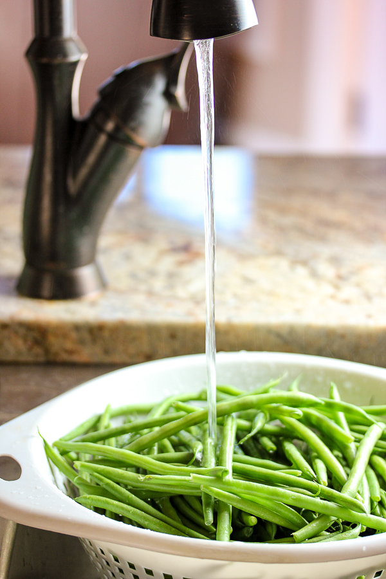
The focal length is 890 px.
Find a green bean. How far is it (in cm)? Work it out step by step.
Pixel: (224, 411)
Endpoints: (127, 448), (318, 399)
Apparent size = √((318 - 127)² + (448 - 399)²) = 197 px
Actual size ≈ 11.5 cm
Depth = focal length · actual size / apparent size = 890 · 11.5 / 197 = 52.0 cm
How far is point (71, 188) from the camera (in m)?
0.678
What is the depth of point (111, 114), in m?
0.641
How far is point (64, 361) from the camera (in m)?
0.692
